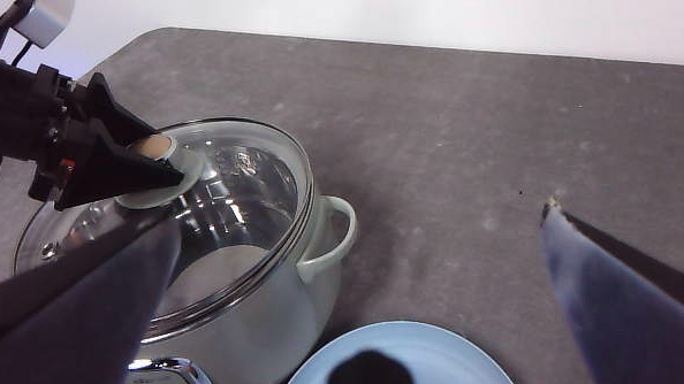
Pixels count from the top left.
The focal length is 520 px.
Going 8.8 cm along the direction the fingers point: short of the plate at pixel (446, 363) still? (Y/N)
Y
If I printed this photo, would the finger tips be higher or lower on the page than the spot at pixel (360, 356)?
higher
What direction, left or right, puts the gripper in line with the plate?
right
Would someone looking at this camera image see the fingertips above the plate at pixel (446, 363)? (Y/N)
Y
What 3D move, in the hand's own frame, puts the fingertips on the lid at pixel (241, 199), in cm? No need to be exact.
left 12, down 20, forward 34
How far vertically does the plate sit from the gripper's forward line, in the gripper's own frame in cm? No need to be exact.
down 27
